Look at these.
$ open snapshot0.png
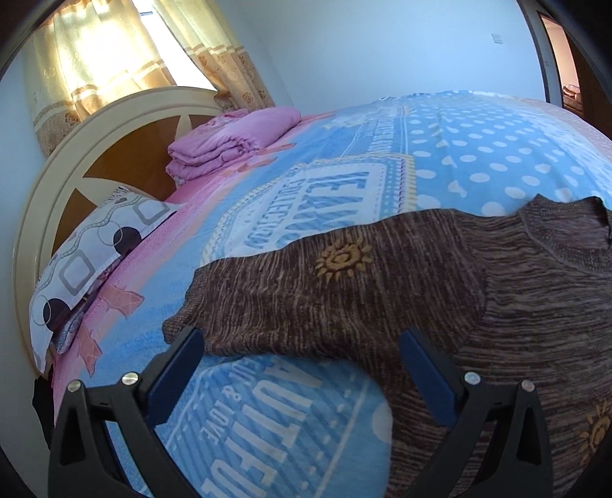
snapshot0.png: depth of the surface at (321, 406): 12.5 cm
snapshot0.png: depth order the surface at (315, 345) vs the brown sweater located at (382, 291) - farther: the brown sweater located at (382, 291)
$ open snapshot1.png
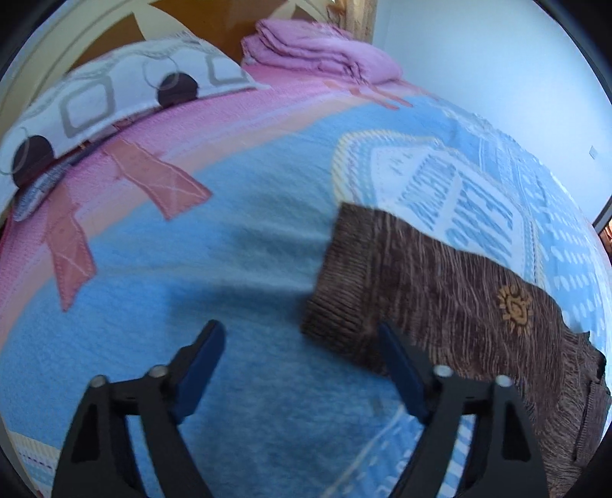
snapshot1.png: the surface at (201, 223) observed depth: 16.3 cm
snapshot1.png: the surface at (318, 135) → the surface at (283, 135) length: 4.6 cm
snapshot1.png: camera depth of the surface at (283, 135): 26.1 cm
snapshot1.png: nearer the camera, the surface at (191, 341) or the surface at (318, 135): the surface at (191, 341)
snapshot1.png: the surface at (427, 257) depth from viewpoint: 16.6 cm
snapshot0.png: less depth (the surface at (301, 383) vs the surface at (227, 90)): the surface at (301, 383)
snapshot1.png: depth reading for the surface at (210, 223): 16.4 cm
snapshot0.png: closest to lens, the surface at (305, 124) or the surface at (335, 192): the surface at (335, 192)
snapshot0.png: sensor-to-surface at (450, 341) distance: 11.8 cm
